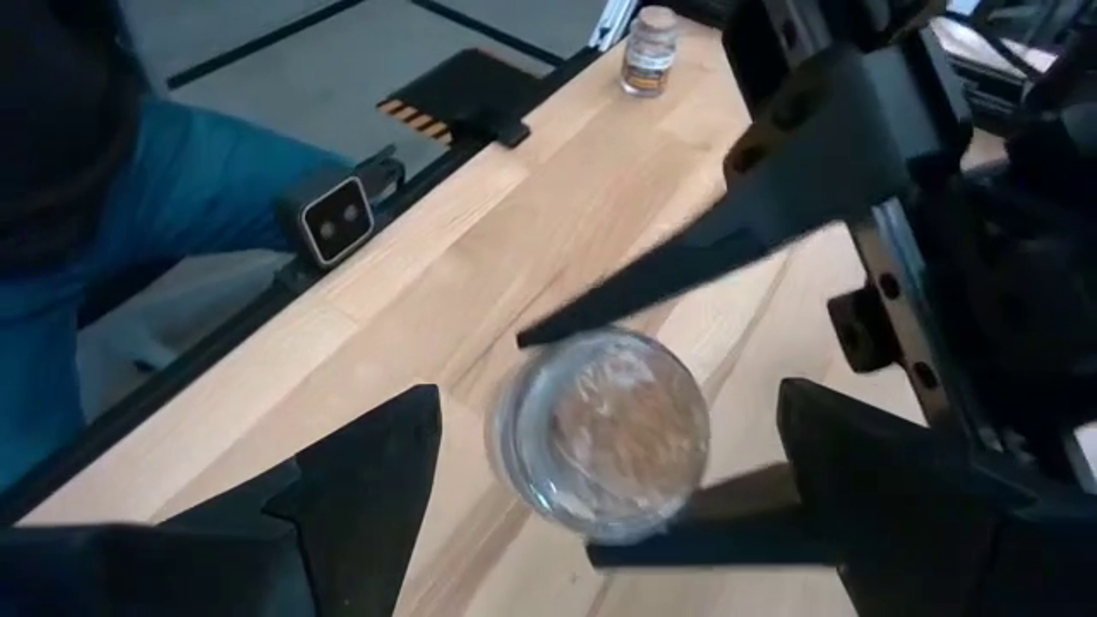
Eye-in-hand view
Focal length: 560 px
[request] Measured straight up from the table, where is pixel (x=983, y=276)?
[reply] 19.4 centimeters
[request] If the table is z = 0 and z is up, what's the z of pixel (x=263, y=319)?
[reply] 0.0 centimeters
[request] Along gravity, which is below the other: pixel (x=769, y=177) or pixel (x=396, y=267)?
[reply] Pixel (x=396, y=267)
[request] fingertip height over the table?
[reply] 17.0 centimeters
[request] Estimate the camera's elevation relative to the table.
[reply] 26.8 centimeters
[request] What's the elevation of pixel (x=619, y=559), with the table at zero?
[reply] 15.0 centimeters
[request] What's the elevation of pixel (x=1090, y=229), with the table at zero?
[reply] 20.7 centimeters
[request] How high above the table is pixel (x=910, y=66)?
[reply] 21.7 centimeters
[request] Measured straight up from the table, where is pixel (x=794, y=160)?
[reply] 20.3 centimeters
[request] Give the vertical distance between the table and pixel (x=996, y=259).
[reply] 19.7 centimeters
